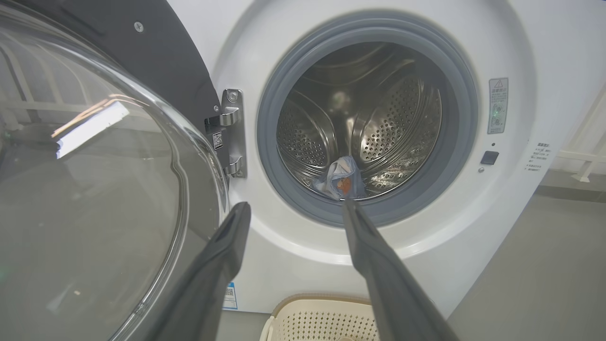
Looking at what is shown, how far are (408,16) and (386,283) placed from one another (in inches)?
12.33

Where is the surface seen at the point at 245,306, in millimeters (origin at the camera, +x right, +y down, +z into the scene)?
(-128, 319, 528)

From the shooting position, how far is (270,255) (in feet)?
1.472

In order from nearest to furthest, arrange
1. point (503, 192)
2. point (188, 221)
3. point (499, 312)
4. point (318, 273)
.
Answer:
point (188, 221), point (503, 192), point (318, 273), point (499, 312)

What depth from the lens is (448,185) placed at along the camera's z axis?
1.266 feet

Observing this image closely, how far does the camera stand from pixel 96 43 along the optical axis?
0.149 metres

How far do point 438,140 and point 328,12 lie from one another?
10.82 inches

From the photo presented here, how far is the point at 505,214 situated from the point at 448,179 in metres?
0.125

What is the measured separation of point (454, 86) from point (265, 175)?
0.998 ft

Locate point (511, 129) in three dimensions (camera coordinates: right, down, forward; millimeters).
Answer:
(309, -55, 336)

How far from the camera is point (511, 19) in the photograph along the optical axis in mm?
262

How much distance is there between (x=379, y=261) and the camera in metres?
0.079

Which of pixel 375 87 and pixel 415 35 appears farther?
pixel 375 87

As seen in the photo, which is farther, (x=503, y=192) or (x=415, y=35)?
(x=503, y=192)

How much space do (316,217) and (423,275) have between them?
0.250 meters

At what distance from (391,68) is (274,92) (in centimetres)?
40.6

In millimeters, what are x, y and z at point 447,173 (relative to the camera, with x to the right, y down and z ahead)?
(235, 12, 376)

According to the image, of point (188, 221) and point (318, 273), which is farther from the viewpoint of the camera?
point (318, 273)

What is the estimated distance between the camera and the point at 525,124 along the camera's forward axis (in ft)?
1.057

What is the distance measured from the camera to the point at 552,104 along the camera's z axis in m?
0.301

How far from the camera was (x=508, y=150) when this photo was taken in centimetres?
35.0

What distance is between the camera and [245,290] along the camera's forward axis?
1.639 feet

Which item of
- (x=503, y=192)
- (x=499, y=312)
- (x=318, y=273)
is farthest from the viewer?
(x=499, y=312)
